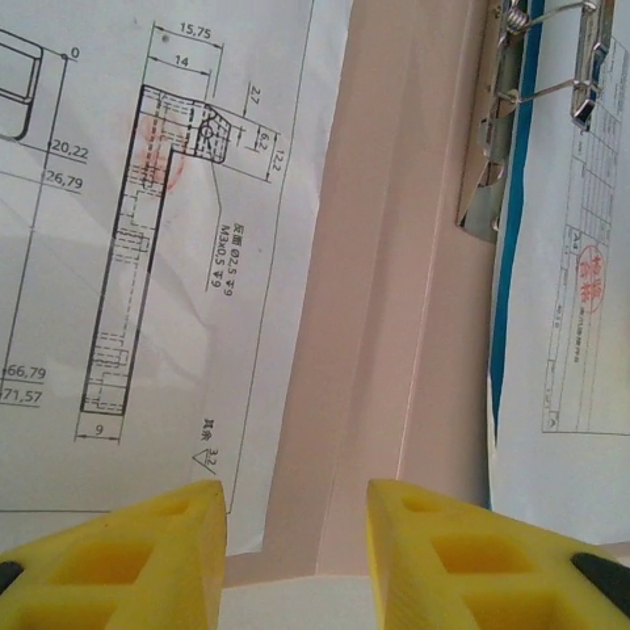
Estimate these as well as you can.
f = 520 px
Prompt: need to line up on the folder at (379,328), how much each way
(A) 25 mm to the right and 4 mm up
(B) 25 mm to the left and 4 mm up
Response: (A)

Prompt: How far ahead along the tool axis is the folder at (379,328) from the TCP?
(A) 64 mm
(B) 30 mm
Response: (A)

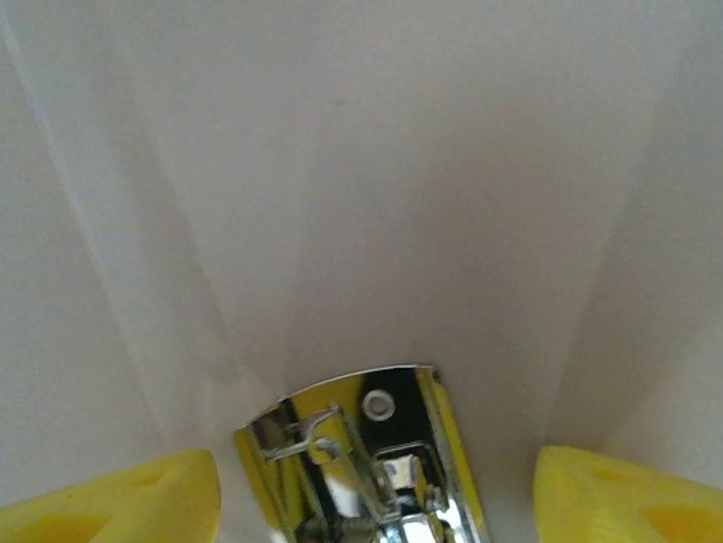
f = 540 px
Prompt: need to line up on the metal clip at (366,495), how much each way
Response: 2 mm to the left and 7 mm down.

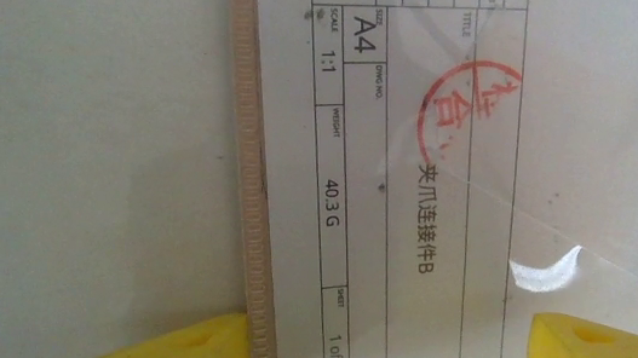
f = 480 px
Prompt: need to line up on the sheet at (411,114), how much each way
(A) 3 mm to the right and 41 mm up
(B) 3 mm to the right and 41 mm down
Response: (A)

